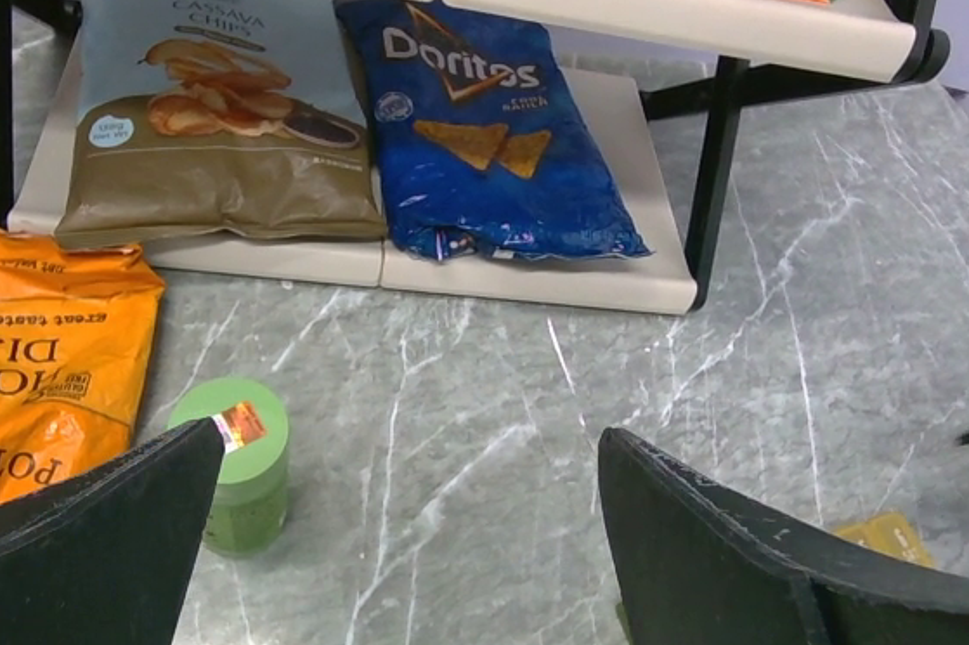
(1) Report fingertip-to-orange crinkled chip bag at [4, 373] range. [m]
Solution: Around 0.311 m.
